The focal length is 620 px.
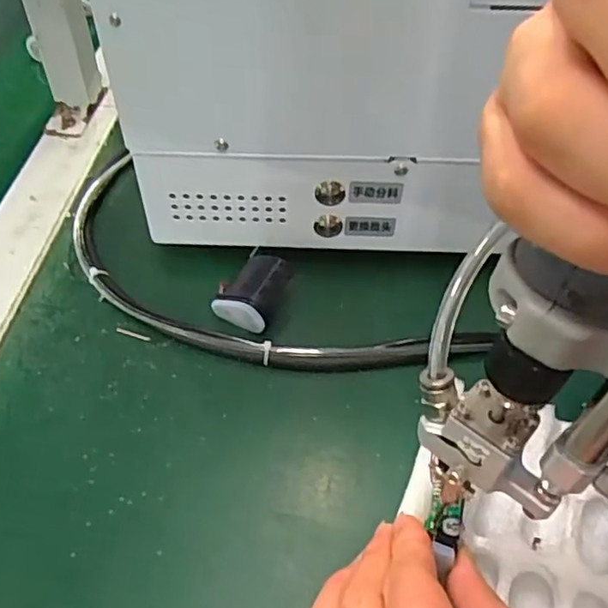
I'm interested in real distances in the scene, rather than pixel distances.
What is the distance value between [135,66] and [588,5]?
0.807 feet

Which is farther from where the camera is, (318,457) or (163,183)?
(163,183)

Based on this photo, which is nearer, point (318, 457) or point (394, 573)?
point (394, 573)

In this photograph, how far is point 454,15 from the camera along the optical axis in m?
0.30

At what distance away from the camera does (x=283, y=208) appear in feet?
1.22

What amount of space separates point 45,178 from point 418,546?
0.37 m

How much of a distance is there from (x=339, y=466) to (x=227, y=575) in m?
0.08

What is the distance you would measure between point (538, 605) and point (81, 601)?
0.20 metres

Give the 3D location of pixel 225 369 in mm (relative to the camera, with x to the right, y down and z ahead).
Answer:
(-45, 37, 349)

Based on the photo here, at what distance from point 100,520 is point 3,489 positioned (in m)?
0.05

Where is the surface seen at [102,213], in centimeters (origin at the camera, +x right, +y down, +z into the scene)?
(-14.2, -6.4, 43.5)

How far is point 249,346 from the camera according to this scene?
0.35 meters

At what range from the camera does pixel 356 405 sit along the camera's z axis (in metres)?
0.34

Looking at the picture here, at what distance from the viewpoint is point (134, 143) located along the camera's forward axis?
338 mm

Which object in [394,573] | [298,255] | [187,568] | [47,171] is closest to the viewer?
[394,573]

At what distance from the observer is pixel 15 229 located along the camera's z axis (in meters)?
0.42

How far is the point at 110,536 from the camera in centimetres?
28.4

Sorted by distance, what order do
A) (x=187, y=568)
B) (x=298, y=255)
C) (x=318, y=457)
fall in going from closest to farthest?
(x=187, y=568) → (x=318, y=457) → (x=298, y=255)

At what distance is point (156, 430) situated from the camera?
323 millimetres

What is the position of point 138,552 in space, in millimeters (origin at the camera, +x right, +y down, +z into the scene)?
(-77, 116, 279)

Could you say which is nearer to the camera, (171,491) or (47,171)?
(171,491)

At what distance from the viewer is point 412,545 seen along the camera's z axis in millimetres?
237

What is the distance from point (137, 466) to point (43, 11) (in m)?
0.34
